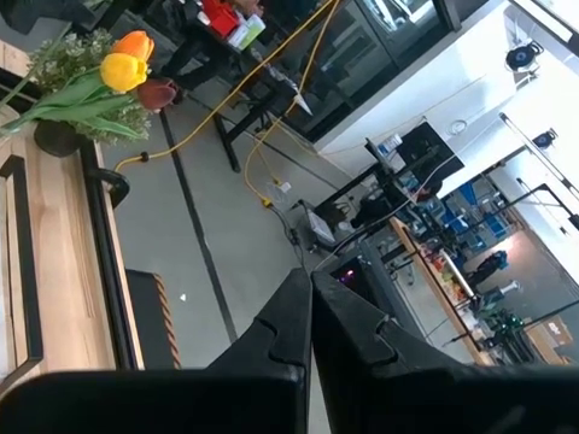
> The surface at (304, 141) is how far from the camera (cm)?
Approximately 575.6 cm.
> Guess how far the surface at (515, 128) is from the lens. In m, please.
It's about 5.208 m away.
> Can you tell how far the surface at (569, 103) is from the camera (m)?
The surface at (569, 103) sits about 4.673 m away.
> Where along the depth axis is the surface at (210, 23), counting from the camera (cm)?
It's about 220.1 cm away.
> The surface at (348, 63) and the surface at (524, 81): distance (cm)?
roughly 236.2 cm
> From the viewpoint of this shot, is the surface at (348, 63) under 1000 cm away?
yes
